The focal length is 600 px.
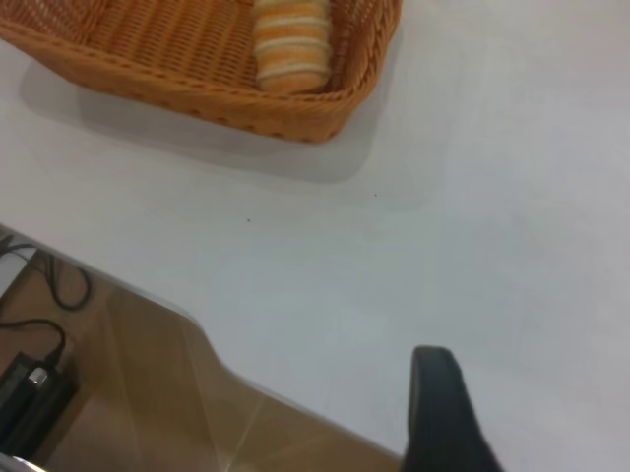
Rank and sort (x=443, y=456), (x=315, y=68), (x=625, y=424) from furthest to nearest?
(x=315, y=68) > (x=625, y=424) > (x=443, y=456)

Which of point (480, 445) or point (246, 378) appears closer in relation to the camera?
point (480, 445)

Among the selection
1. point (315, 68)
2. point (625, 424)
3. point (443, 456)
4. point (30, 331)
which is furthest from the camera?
point (30, 331)

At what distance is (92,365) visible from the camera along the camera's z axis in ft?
4.047

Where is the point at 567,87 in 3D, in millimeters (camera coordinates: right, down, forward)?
(225, -134, 528)

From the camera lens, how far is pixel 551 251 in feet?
1.510

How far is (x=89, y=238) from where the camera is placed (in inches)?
17.74

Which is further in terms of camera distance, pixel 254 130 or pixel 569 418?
pixel 254 130

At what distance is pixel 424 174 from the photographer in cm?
48.5

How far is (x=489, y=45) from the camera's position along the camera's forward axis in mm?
545

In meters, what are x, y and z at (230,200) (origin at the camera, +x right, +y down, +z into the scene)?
(-0.062, -0.032, 0.468)

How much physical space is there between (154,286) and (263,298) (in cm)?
8.0

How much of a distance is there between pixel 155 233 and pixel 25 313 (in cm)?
95.9

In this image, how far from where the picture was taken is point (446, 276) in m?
0.447

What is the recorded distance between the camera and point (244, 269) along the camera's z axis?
444 mm

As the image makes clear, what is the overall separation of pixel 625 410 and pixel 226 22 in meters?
0.439

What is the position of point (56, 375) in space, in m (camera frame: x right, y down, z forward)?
(-0.492, 0.262, 1.171)

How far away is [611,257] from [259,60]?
12.28 inches

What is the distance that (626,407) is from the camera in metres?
0.412

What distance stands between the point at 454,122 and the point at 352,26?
0.413 ft

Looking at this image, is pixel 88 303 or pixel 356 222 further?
pixel 88 303

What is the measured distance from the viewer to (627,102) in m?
0.523

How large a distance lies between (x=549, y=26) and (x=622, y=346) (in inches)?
11.89
